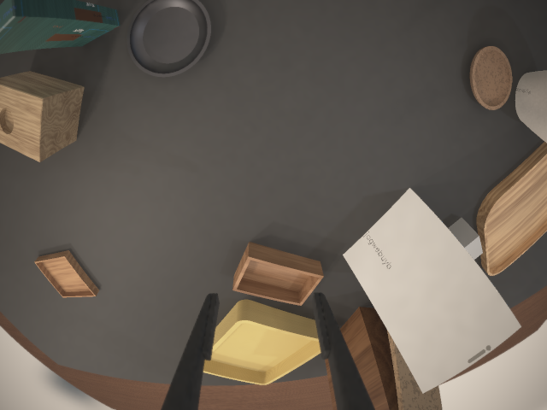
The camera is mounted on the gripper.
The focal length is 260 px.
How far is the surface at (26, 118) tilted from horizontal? 0°.
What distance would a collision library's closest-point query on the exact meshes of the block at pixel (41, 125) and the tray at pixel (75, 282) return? 5.1 inches.
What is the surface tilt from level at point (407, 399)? 78°.
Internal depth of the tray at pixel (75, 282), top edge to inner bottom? 0.3 inches.
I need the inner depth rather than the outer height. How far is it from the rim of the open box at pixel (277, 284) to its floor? 0.6 inches.
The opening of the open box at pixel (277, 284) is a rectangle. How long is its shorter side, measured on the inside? 1.5 inches.
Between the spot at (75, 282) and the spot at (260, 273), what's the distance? 8.9 inches.
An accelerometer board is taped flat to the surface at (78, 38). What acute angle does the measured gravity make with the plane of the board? 0°.
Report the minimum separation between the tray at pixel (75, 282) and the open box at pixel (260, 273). 6.8 inches.
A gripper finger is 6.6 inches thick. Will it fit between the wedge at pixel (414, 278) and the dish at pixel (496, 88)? No.
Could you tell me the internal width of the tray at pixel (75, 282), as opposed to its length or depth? 2.3 inches.
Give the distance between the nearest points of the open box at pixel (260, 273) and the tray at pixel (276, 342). 1.2 inches.
